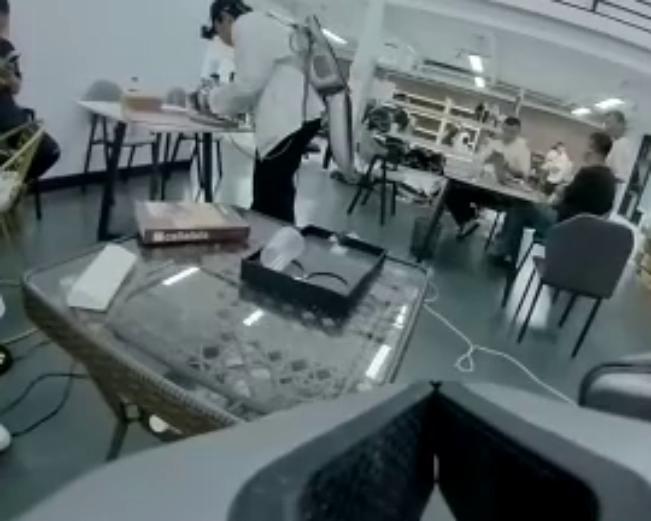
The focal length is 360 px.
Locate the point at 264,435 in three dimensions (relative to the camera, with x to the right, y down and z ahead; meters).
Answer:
(-0.015, 0.040, 0.083)

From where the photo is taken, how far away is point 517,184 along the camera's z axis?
2.401 m

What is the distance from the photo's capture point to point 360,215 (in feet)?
10.992

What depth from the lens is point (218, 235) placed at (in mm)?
857

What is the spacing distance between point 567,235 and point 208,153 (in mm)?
1912

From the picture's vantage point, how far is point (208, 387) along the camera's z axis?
0.479m

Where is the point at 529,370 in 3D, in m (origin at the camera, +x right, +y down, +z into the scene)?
(0.973, 0.576, 1.597)

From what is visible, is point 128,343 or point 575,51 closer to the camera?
point 128,343

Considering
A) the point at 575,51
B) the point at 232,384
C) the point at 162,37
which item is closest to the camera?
the point at 232,384

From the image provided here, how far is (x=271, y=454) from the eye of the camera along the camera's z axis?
74 mm

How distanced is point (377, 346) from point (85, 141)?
277.0cm

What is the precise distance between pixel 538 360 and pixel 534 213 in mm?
1187

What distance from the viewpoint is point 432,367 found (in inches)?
61.83

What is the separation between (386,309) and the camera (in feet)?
2.388

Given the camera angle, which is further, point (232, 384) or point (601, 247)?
point (601, 247)

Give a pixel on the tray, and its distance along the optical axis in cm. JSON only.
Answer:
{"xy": [317, 278], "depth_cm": 73.3}

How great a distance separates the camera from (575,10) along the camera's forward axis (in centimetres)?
286.6

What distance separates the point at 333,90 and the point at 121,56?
2172 millimetres
